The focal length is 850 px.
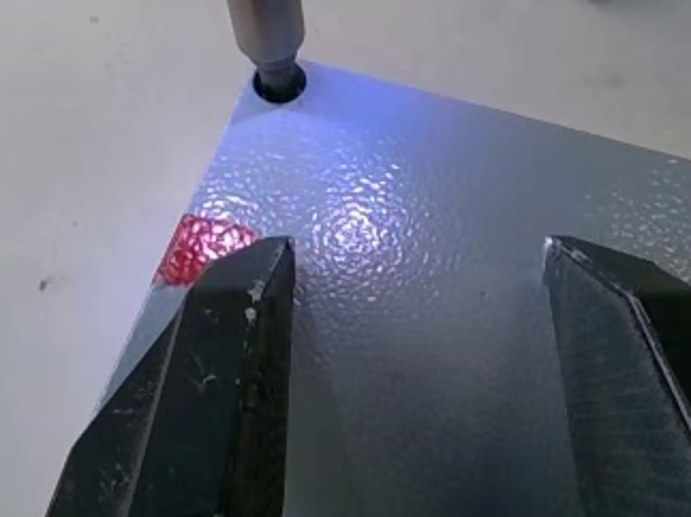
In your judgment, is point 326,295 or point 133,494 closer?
point 133,494

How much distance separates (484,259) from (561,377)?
1.6 centimetres

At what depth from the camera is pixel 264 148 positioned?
0.114m

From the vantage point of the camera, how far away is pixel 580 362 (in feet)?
0.299

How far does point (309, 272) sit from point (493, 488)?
1.29 inches

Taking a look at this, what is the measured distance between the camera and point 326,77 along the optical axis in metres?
0.118

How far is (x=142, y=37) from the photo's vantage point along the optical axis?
0.607 feet

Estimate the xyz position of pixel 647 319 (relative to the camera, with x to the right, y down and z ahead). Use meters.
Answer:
(0.027, 0.005, 0.076)

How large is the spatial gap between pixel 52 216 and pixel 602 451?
0.118 meters

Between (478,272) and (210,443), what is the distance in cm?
4.7

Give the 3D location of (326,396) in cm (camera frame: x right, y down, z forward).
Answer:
(-0.2, 1.6, 9.7)

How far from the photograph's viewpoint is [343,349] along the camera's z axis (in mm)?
99

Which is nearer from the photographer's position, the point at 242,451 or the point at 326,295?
the point at 242,451

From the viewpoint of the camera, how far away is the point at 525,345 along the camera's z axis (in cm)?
9.9

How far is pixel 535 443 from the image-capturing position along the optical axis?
9.7cm

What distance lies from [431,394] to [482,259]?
1.8 centimetres

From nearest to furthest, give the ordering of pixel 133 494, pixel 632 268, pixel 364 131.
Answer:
pixel 133 494 → pixel 632 268 → pixel 364 131

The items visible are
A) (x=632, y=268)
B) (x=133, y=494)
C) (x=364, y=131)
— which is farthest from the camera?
(x=364, y=131)

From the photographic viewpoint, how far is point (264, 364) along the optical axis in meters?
0.079

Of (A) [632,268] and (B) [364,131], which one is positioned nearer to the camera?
(A) [632,268]

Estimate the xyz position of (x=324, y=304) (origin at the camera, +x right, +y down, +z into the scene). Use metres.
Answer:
(-0.003, 0.005, 0.102)

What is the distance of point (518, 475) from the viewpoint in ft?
0.309

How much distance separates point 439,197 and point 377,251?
0.011 metres
